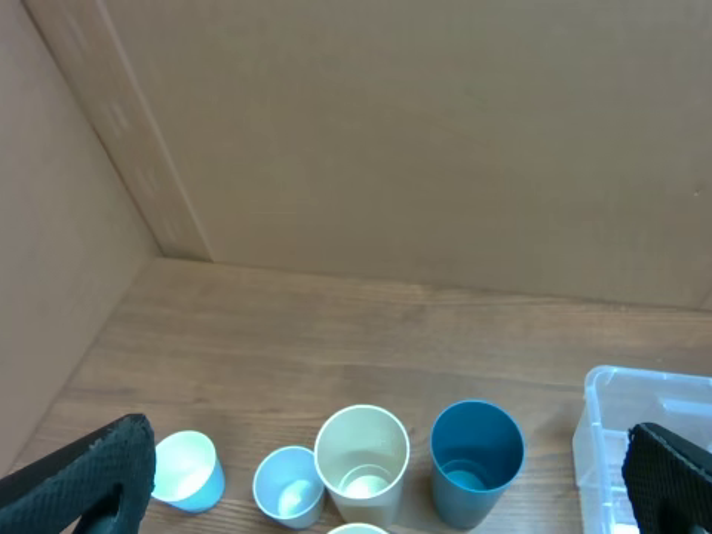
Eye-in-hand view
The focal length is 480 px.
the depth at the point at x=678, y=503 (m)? 0.075 metres
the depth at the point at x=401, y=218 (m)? 0.716 metres
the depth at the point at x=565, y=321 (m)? 0.736 metres
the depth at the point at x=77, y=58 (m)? 0.633 metres
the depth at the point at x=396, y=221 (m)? 0.720 metres
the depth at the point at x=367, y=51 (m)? 0.540 metres
